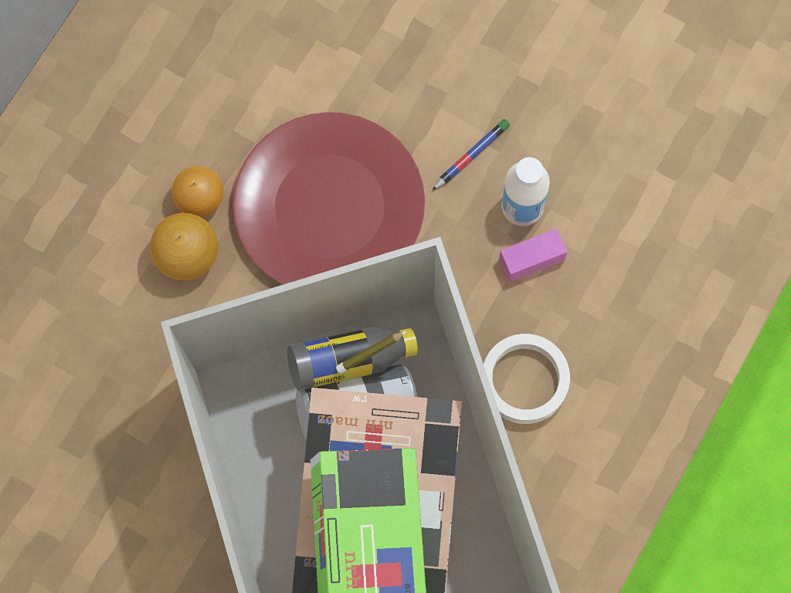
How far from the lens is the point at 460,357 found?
185.8 centimetres

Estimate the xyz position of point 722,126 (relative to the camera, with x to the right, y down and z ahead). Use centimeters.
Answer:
(38.8, -20.2, 200.7)

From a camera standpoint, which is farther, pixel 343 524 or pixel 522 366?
pixel 522 366

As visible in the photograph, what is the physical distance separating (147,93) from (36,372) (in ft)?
1.186

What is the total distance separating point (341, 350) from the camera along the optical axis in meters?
1.797

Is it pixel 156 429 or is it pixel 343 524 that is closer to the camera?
pixel 343 524

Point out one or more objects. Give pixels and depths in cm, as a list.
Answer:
- marker (472, 153): 199.1 cm
- bottle (525, 191): 188.1 cm

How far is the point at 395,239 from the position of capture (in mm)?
1963

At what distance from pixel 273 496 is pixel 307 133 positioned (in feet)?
1.414

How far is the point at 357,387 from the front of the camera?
1819 millimetres

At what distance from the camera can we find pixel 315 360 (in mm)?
1789

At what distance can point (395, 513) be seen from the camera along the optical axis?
1.679m

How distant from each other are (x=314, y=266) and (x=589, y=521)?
1.407ft

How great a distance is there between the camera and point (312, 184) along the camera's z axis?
1.991m

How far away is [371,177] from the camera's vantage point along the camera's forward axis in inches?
78.43

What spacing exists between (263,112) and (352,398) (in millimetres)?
427

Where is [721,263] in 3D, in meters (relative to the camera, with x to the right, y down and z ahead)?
(0.378, -0.038, 1.964)

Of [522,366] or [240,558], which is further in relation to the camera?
[522,366]
